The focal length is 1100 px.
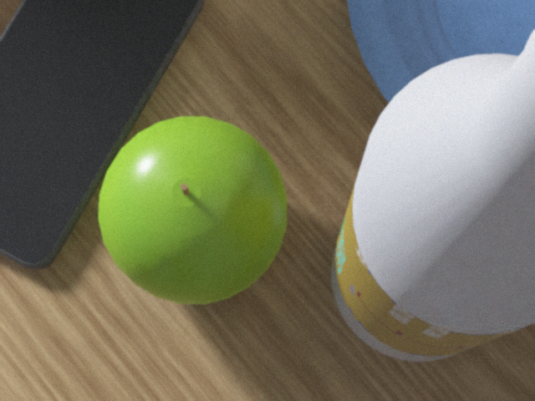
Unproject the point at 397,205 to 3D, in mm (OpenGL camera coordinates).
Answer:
(34, -1, -284)

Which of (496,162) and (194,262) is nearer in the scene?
(496,162)

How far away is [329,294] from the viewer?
1.582 ft

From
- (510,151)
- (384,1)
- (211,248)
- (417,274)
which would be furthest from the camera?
(384,1)

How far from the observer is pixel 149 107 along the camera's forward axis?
0.50 metres

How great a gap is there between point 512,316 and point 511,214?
1.86 inches

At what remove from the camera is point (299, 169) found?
49.4cm

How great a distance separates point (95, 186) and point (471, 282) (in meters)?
0.25

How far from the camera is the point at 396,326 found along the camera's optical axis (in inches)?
14.63

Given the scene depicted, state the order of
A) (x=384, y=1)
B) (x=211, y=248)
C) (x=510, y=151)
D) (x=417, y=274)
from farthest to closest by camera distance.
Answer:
(x=384, y=1) > (x=211, y=248) > (x=417, y=274) > (x=510, y=151)

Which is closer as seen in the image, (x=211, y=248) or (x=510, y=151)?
(x=510, y=151)

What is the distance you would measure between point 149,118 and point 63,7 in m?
0.07

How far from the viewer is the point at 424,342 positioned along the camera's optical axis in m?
0.38

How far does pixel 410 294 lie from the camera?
11.94 inches

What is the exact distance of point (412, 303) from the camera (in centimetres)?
31.3

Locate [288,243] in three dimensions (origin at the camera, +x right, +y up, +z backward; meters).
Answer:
(0.009, -0.019, -0.487)

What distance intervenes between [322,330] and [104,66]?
0.15 m

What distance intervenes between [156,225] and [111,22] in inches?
4.92

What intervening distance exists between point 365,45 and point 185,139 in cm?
10.5

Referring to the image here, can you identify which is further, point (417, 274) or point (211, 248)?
point (211, 248)

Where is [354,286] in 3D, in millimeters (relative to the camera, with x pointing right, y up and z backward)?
(31, -30, -388)

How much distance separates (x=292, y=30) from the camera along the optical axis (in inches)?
19.94

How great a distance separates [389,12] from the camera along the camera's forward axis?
0.49m
